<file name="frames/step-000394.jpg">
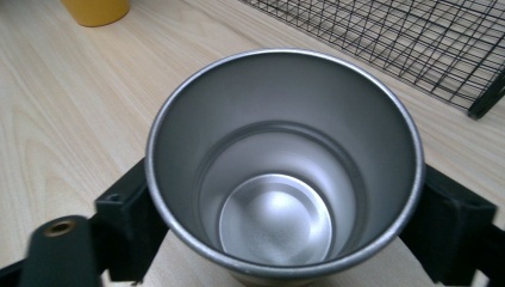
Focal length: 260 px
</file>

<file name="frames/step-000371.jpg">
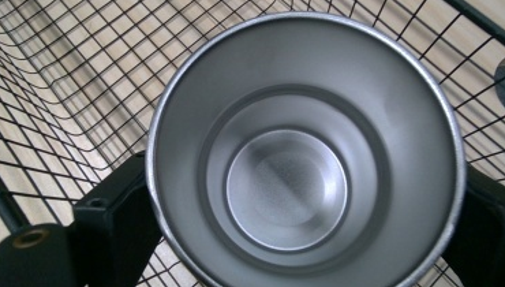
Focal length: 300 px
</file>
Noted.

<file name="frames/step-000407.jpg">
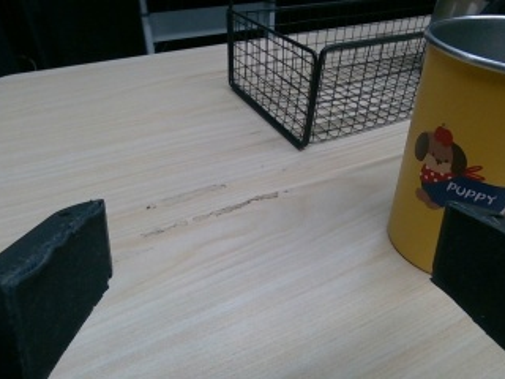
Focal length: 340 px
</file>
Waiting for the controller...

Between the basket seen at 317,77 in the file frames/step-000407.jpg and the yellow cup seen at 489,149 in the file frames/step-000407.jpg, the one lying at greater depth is the basket.
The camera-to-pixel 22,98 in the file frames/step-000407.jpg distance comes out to 35.7 cm.
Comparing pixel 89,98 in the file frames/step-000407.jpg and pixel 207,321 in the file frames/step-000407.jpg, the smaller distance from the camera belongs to pixel 207,321 in the file frames/step-000407.jpg.
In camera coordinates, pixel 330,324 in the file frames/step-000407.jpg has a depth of 16.5 cm.
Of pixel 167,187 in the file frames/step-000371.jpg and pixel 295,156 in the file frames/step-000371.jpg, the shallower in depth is pixel 167,187 in the file frames/step-000371.jpg.
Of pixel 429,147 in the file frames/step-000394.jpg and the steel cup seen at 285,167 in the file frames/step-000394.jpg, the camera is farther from pixel 429,147 in the file frames/step-000394.jpg.
